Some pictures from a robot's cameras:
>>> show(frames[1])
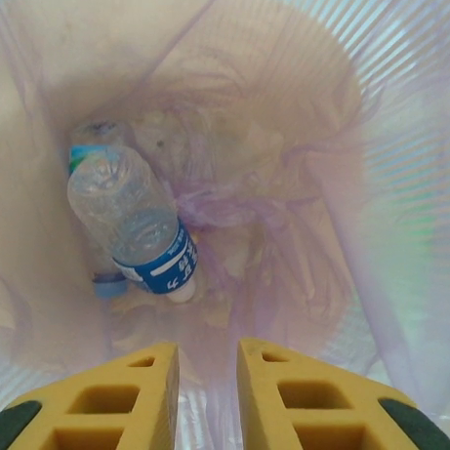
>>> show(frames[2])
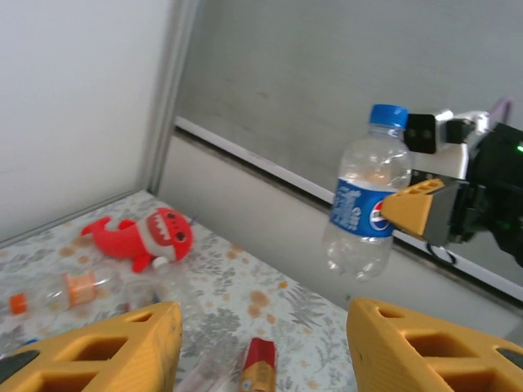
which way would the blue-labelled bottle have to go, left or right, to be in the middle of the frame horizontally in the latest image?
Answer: left
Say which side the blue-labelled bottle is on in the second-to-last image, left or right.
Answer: left
